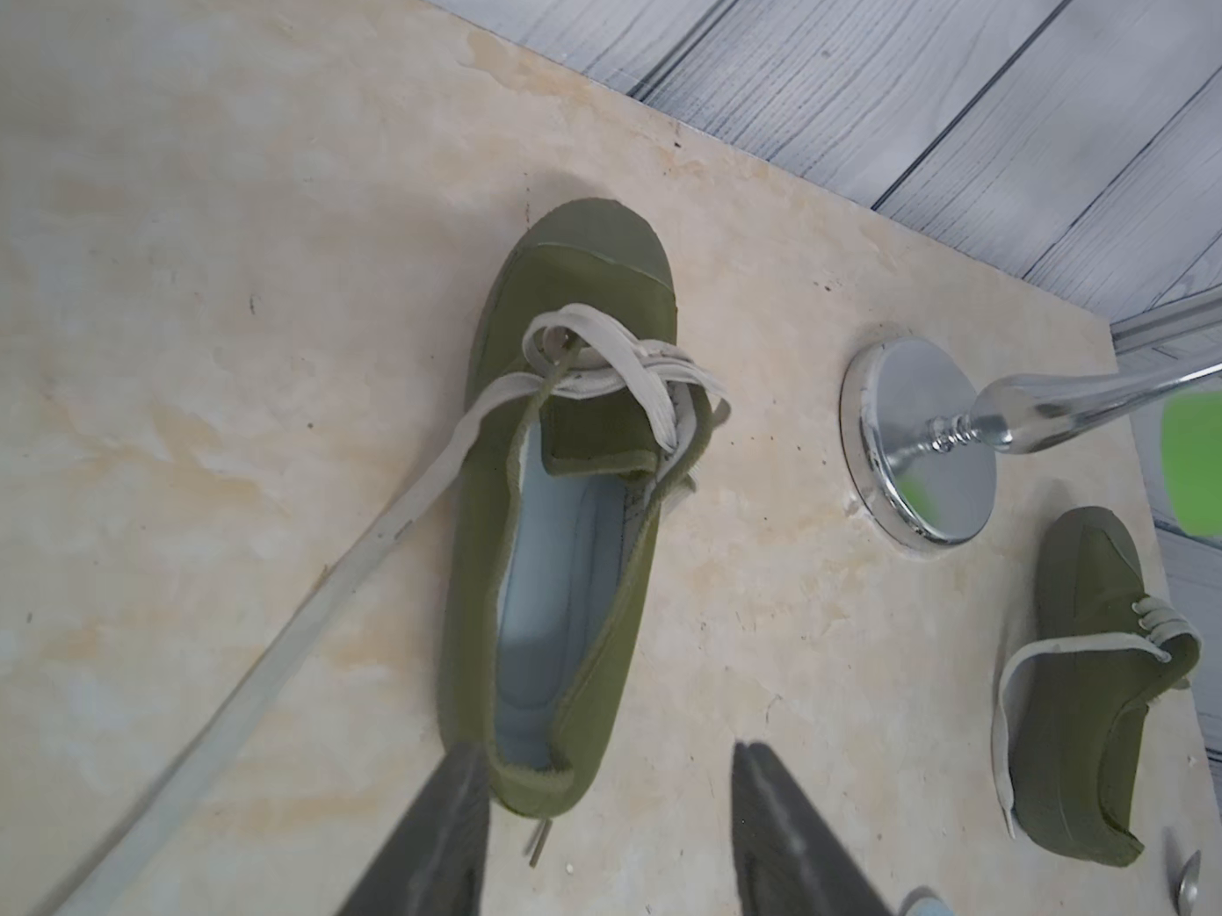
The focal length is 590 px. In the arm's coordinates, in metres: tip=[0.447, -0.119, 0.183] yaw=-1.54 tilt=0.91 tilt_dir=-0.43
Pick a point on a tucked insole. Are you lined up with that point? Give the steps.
Tucked insole: at (565, 560)
Spot straight below the gripper: (381, 682)
Gap right in the picture ~ 0.068 m
Gap up in the picture ~ 0.045 m
Picture right, in the arm's axes = (cos(yaw), sin(yaw)) = (cos(-1.54), sin(-1.54)) = (0.031, -1.000)
Picture up, in the arm's axes = (-sin(yaw), cos(yaw)) = (1.000, 0.031)
Move = gap right * picture right + gap up * picture up = 0.068 * (0.031, -1.000) + 0.045 * (1.000, 0.031) = (0.047, -0.067) m
Target = tip + move = (0.447, -0.119) + (0.047, -0.067) = (0.494, -0.186) m
Length of the move = sqrt(0.047**2 + (-0.067)**2) = 0.082 m
Lined up (within 0.02 m)? 0.082 >= 0.02, so no
